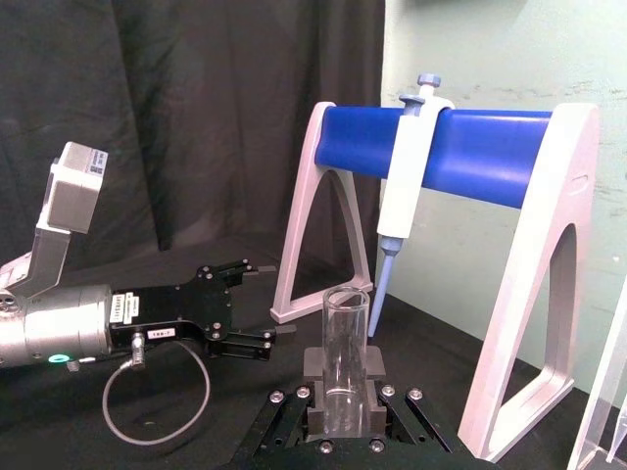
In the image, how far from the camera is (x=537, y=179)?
0.836 feet

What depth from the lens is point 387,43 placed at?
0.822 meters

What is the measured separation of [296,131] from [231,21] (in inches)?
9.27

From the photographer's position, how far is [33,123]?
566 millimetres

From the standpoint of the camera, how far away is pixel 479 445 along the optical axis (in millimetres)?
288

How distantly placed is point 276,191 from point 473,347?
52.0 centimetres

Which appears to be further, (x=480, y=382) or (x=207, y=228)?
(x=207, y=228)

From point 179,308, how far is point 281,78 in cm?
58.2

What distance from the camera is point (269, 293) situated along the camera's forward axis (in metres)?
0.589

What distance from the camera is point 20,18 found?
0.519 meters

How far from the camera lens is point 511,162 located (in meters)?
0.278

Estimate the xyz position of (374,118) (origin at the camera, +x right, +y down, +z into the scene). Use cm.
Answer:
(6.2, -11.8, 38.7)

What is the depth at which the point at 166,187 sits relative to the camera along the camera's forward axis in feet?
2.376

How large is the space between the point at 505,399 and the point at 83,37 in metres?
0.724

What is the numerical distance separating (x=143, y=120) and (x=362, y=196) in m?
0.484

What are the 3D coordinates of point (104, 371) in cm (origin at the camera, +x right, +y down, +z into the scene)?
(-22.9, 15.0, 42.1)

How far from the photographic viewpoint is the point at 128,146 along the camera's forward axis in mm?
655

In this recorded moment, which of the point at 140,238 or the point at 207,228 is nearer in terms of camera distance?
the point at 140,238

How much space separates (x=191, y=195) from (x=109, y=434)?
493 mm

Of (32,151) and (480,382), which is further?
(32,151)

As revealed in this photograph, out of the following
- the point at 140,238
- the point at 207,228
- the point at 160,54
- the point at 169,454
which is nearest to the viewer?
the point at 169,454

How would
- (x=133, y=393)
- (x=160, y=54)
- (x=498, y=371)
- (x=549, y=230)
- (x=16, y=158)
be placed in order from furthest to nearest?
(x=160, y=54), (x=16, y=158), (x=133, y=393), (x=498, y=371), (x=549, y=230)

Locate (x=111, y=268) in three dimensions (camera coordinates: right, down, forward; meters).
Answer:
(-0.357, 0.059, 0.680)
